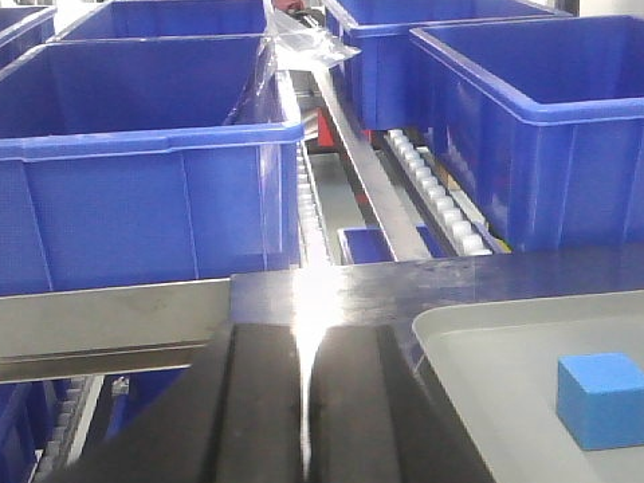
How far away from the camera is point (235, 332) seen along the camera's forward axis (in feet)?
0.374

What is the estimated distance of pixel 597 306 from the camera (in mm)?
500

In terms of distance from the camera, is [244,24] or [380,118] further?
[244,24]

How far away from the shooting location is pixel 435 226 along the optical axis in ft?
2.695

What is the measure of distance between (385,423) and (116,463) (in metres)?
0.036

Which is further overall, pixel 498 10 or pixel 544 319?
pixel 498 10

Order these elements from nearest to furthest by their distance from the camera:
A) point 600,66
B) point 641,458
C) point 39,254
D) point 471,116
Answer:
1. point 641,458
2. point 39,254
3. point 471,116
4. point 600,66

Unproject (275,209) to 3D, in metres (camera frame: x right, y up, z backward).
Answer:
(-0.044, 0.030, -0.625)

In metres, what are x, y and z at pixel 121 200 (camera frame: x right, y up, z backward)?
(-0.182, 0.037, -0.593)

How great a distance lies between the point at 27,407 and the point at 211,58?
28.83 inches

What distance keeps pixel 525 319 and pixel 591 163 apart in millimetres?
207

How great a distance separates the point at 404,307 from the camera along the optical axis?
0.542m

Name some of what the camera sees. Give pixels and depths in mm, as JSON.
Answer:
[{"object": "light blue block", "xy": [603, 400], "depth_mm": 299}]

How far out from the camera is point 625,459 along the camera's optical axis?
0.359 metres

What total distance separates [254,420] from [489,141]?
0.664 m

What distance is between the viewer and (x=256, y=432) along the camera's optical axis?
3.49 inches

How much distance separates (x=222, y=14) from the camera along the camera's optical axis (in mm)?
1221

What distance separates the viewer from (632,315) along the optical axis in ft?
1.625
